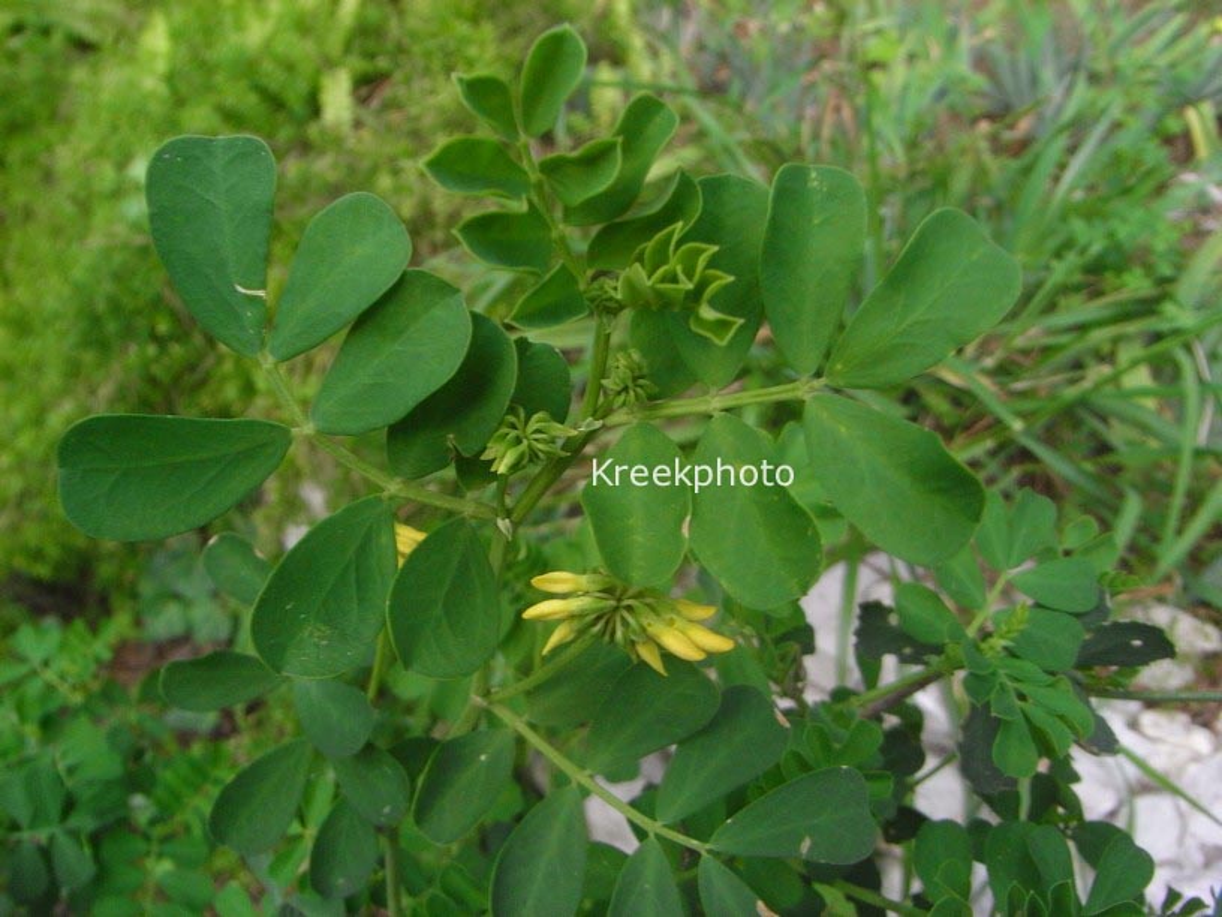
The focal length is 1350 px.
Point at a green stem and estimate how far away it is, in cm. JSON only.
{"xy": [719, 402], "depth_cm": 12.6}
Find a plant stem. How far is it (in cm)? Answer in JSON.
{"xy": [590, 781], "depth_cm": 14.2}
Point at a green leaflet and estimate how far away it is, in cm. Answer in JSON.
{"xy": [160, 471], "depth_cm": 12.2}
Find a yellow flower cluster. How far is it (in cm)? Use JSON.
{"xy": [626, 618], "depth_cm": 13.1}
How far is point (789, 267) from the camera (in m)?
0.125
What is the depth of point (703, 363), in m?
0.126
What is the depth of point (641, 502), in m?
0.122
